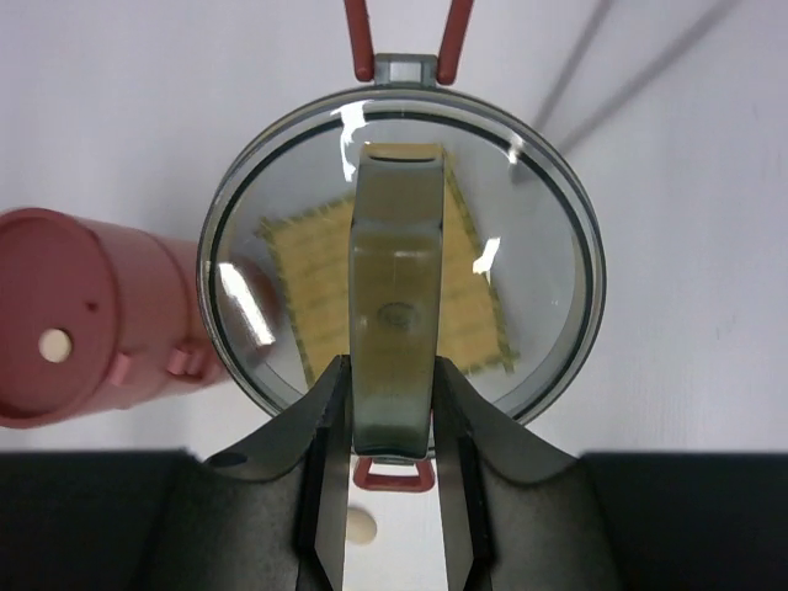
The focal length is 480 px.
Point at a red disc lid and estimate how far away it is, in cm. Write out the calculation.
Position in the image: (58, 294)
Endpoints: (59, 213), (59, 416)
Apparent span = 416 - 213 = 203 px
True span ≈ 13.1 cm
Depth = focal length · true span / apparent span = 480 · 13.1 / 203 = 31.0 cm
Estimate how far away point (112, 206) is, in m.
0.57
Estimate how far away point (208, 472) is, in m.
0.04
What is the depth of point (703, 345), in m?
0.42
